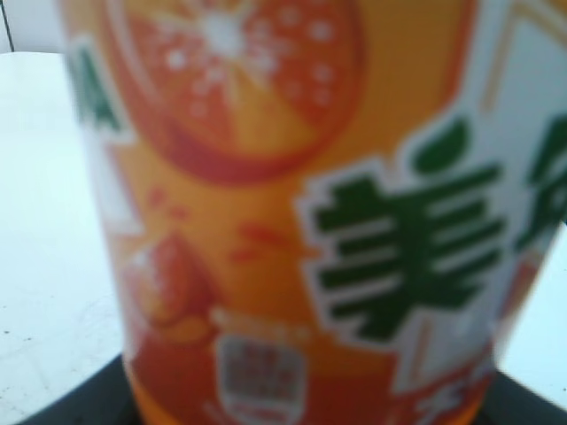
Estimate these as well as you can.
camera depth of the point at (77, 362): 19.8 cm.
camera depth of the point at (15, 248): 26.1 cm.
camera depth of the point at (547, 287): 25.1 cm.
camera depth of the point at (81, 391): 7.6 cm.
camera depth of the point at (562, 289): 25.2 cm.
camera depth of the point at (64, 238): 27.1 cm.
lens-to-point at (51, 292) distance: 23.3 cm.
